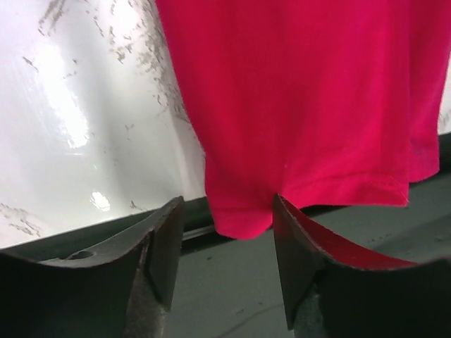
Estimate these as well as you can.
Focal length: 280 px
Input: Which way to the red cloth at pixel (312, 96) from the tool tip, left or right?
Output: Hmm, right.
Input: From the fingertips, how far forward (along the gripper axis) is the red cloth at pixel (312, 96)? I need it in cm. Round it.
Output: 4 cm forward.
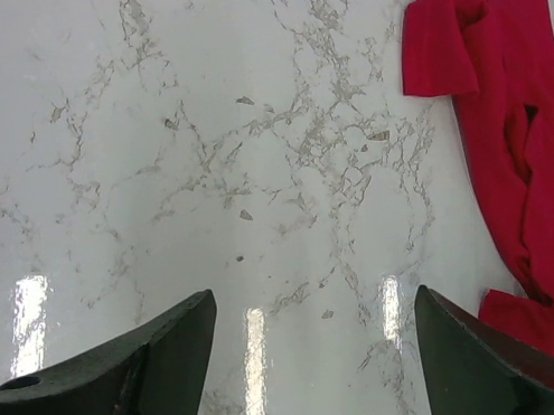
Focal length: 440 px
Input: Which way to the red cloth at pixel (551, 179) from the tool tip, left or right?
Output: Hmm, right.
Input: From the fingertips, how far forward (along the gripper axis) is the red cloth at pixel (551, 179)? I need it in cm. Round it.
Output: 28 cm forward.
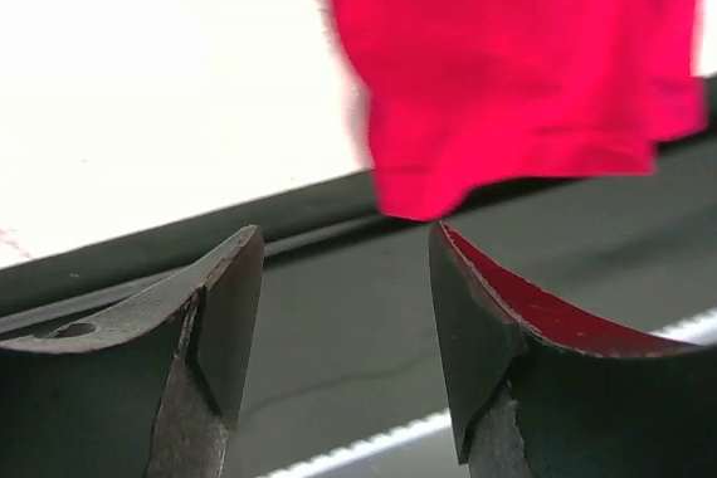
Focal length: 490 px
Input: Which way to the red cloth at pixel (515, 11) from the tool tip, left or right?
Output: Hmm, right.
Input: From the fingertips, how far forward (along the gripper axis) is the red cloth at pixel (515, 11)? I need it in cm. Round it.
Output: 10 cm forward.
